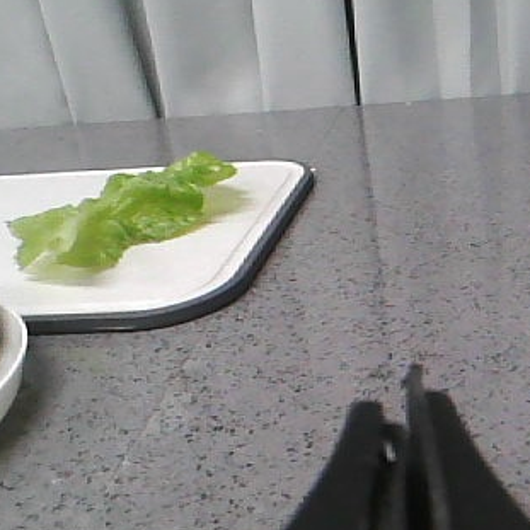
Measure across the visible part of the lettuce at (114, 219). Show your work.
Physical span ≈ 13.5 cm
Edges: (18, 263), (232, 166)
Span in pixels = √((232 − 18)² + (263 − 166)²) = 235 px
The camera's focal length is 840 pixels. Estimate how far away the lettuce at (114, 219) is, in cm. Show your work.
Depth = focal length × physical span / span in pixels = 840 × 13.5 / 235 = 48.3 cm
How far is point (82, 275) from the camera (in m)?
0.44
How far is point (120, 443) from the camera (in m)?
0.31
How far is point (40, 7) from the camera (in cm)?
78.7
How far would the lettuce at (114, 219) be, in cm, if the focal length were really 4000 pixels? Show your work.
Depth = focal length × physical span / span in pixels = 4000 × 13.5 / 235 = 229.8 cm
